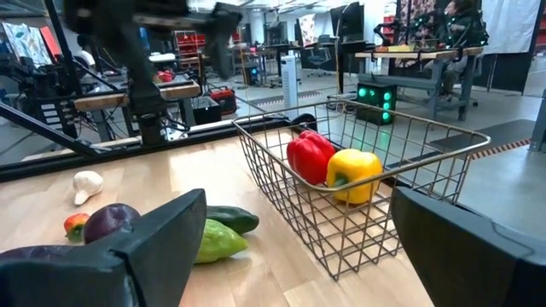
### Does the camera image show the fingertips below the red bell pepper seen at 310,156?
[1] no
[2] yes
[2]

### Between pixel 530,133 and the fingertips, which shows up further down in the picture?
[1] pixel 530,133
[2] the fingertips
[2]

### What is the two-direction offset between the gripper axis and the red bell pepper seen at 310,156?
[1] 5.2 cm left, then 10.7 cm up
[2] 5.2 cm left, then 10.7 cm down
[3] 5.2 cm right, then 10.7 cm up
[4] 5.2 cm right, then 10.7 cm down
[4]

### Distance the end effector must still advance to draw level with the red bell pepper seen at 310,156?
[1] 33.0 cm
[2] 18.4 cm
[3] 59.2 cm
[1]

